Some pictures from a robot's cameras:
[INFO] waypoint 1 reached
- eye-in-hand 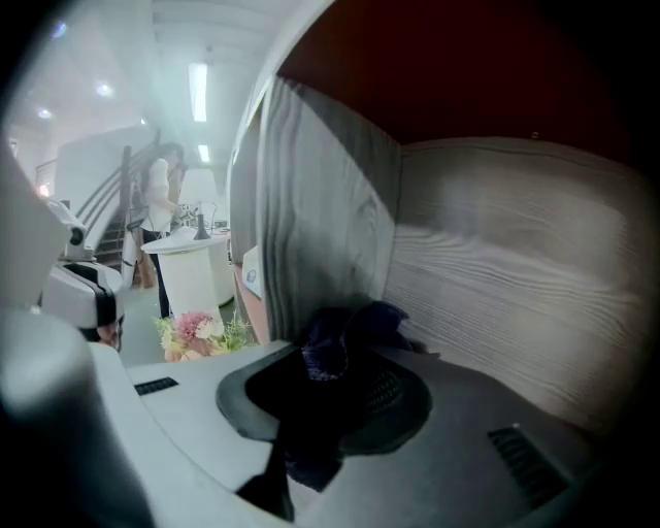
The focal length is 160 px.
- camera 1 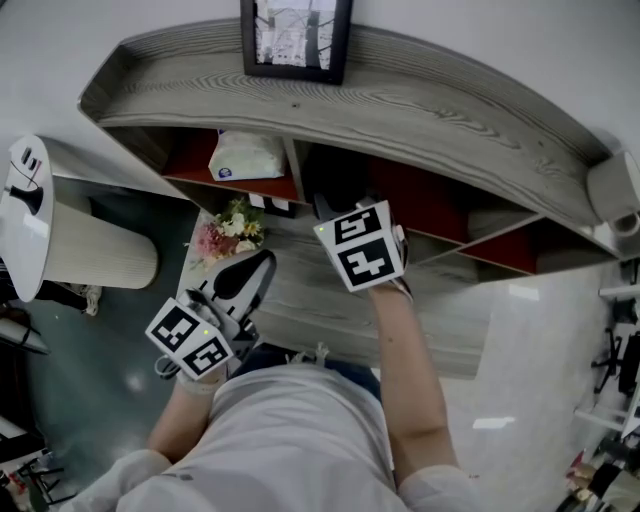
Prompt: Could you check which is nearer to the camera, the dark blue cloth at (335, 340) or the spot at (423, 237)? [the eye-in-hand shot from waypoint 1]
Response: The dark blue cloth at (335, 340)

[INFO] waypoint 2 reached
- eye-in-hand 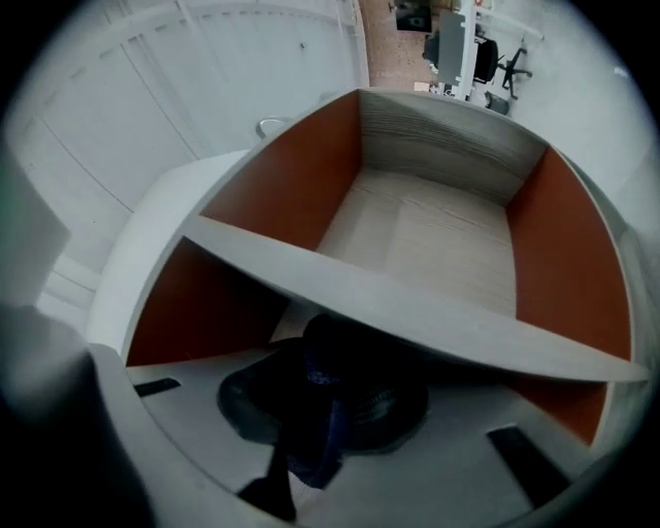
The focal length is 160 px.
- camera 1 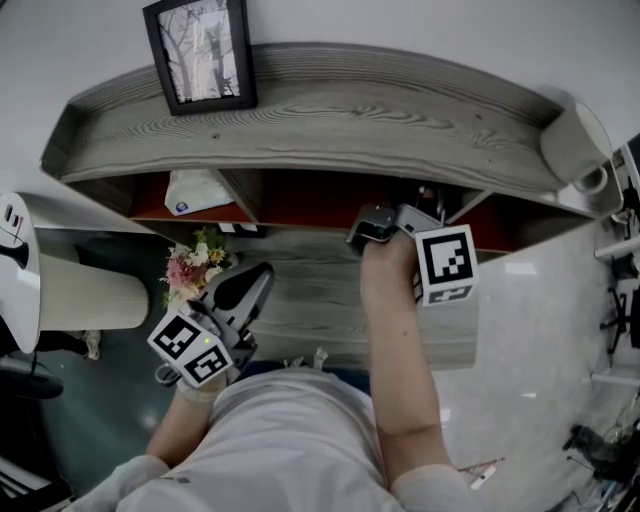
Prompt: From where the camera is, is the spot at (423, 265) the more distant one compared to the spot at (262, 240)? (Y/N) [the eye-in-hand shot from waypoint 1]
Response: Y

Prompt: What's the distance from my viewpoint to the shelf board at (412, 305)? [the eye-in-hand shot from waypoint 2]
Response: 2.9 cm

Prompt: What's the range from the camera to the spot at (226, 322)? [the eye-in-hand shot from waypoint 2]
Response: 9.0 cm

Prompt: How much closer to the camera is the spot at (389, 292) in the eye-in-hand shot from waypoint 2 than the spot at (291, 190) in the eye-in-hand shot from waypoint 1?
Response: 5.1 cm

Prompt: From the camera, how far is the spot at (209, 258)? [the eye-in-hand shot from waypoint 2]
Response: 6.9 cm

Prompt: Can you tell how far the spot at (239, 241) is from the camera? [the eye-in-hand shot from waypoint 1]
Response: 33.9 cm

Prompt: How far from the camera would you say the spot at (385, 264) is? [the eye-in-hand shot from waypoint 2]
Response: 17.0 cm

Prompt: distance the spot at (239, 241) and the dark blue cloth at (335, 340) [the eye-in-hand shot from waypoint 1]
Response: 34.6 cm

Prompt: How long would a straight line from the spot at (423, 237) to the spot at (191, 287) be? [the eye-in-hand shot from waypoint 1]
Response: 102.2 cm

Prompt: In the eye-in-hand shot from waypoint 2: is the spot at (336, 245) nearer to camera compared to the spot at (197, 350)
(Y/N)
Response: N

